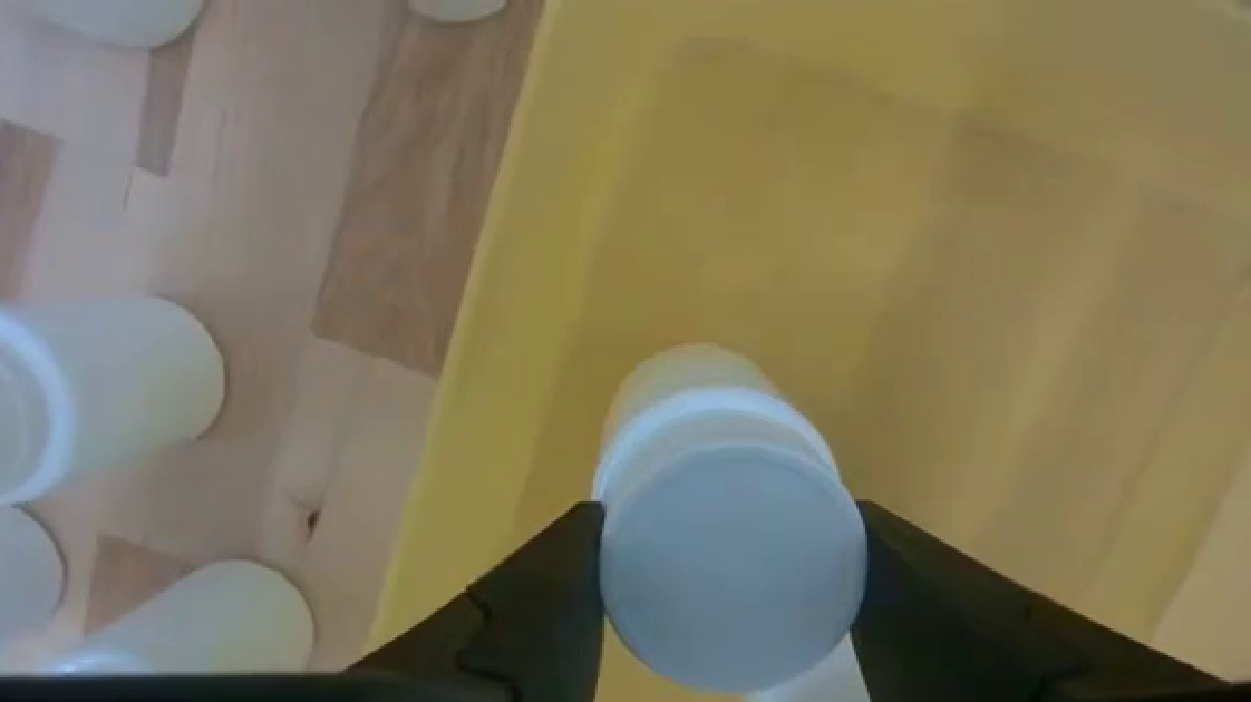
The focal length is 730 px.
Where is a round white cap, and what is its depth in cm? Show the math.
Position in the image: (734, 535)
Edge pixels: (733, 444), (733, 691)
Apparent span = 691 − 444 = 247 px
True span ≈ 3.4 cm
Distance = focal length × true span ÷ apparent span = 730 × 3.4 ÷ 247 = 10.0 cm
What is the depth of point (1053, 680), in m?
0.058
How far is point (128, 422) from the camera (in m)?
0.158
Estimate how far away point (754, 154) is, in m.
0.170
